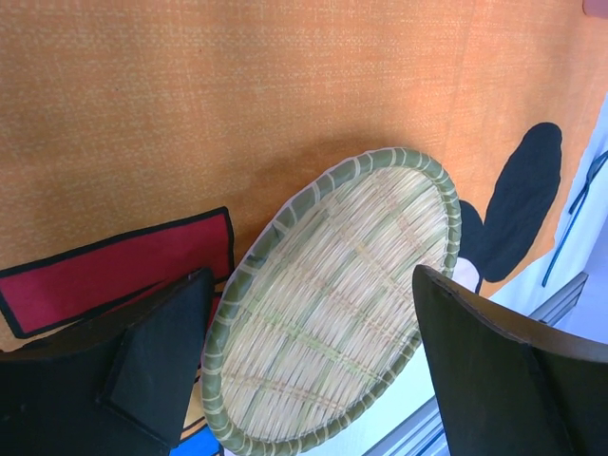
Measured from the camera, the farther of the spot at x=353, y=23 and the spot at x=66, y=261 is the spot at x=353, y=23.
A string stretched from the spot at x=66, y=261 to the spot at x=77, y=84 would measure 5.2 centimeters.
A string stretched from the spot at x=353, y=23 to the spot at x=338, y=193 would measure 6.8 centimeters.
